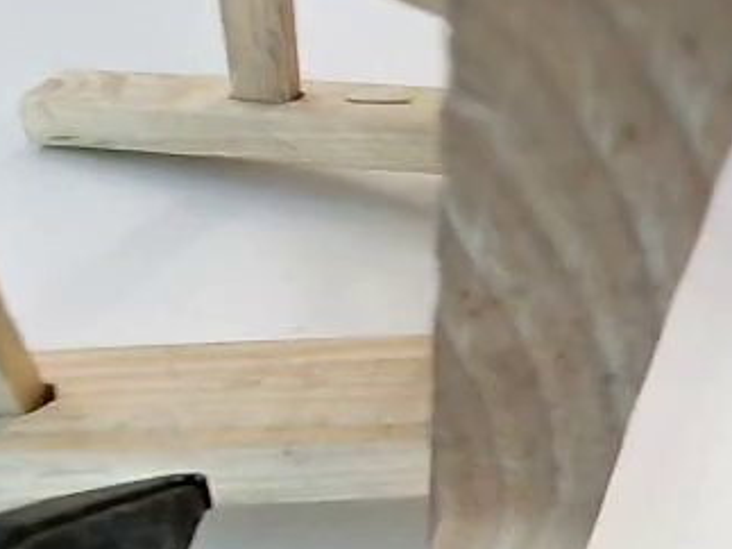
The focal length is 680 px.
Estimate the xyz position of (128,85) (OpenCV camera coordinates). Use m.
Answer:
(-0.087, -0.068, 0.310)

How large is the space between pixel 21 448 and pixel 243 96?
0.579ft

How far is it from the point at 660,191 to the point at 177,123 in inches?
9.81

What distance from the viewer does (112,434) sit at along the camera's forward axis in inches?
5.54

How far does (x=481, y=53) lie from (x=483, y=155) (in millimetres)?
11

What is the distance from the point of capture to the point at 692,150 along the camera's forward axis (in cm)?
6.6

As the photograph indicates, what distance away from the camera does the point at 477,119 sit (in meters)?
0.072

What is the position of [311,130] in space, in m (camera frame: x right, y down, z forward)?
(-0.018, -0.051, 0.279)

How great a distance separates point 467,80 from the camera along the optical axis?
7.0cm

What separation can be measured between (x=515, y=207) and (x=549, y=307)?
0.49 inches

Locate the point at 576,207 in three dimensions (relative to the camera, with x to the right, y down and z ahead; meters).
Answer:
(0.022, -0.007, 0.073)

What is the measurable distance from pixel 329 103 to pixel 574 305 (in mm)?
216

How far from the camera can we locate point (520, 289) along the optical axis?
79 mm

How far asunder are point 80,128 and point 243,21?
8.1 cm

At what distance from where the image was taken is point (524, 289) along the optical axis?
3.11 inches

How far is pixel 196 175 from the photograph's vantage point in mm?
300

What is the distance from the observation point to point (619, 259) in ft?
0.242

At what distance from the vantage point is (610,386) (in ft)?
0.264
